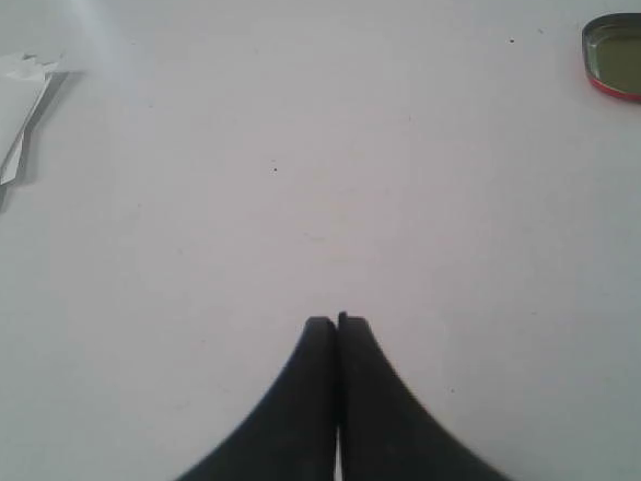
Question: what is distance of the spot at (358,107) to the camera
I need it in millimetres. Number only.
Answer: 334

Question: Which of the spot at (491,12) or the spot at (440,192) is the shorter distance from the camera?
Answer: spot at (440,192)

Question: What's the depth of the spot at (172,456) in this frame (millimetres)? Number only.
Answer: 217

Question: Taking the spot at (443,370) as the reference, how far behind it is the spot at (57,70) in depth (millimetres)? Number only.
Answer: 192

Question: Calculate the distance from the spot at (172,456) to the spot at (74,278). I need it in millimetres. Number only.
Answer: 113

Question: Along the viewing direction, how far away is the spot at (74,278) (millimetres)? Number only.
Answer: 280

